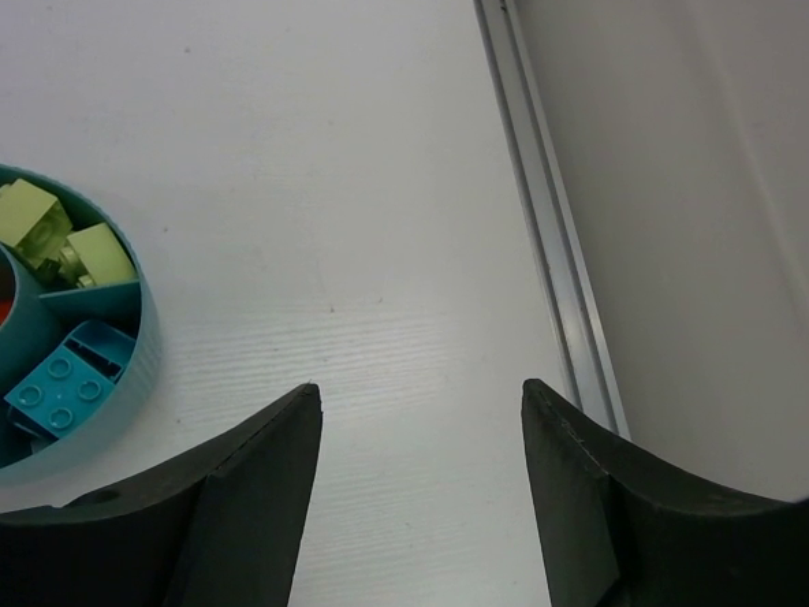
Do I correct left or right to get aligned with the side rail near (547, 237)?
Right.
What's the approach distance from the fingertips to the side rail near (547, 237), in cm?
29.5 cm.
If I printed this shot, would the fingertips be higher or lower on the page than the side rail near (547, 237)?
Lower.
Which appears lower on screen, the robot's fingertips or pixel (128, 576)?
Pixel (128, 576).
